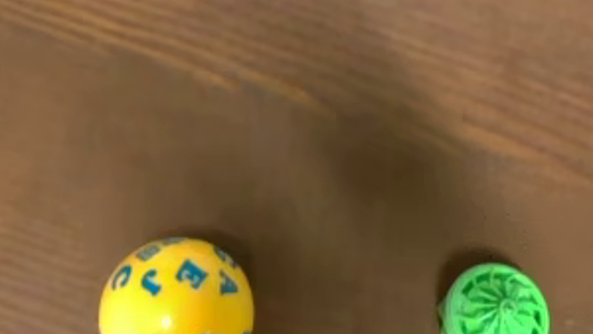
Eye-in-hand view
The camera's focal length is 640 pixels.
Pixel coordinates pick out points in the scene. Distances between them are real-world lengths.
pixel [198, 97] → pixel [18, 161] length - 0.100 meters
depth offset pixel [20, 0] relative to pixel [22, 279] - 0.068 meters
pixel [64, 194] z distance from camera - 0.342 meters
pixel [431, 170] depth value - 0.362 meters
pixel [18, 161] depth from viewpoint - 0.348 meters
